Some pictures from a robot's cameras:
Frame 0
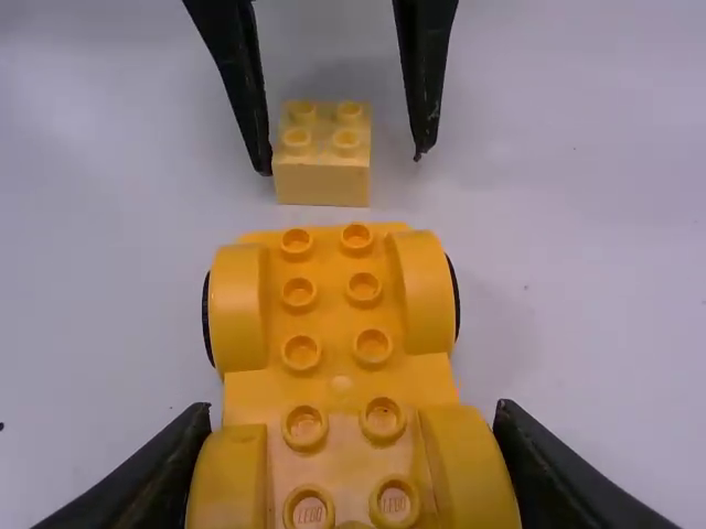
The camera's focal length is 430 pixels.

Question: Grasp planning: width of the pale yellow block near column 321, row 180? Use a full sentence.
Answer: To fit around the pale yellow block near column 321, row 180, the fingers should spread 3.2 cm.

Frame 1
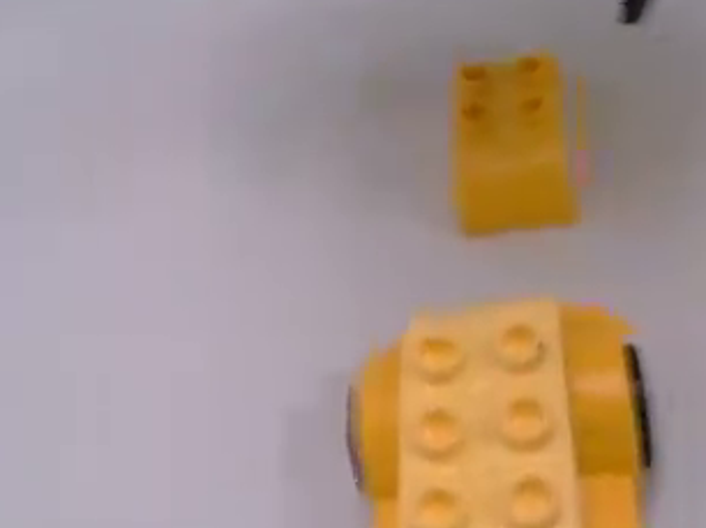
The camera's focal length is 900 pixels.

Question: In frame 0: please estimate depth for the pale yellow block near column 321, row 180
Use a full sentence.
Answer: The pale yellow block near column 321, row 180 has a depth from the camera of 14.6 cm.

